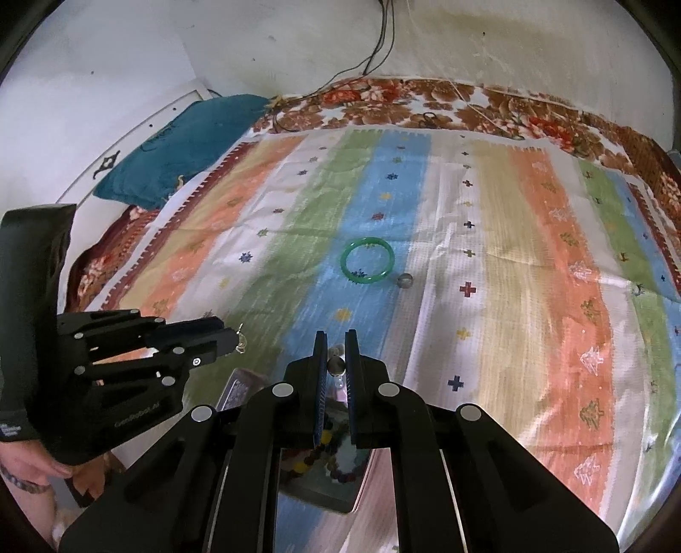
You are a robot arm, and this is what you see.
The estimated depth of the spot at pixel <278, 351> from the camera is 294 millimeters.
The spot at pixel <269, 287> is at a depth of 358 millimeters.
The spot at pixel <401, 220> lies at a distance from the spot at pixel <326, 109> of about 601 millimeters.
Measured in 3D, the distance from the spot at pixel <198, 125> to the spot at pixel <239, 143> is 169 millimeters.
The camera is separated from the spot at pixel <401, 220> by 384 millimeters.
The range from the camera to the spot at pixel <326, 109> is 735 millimeters.
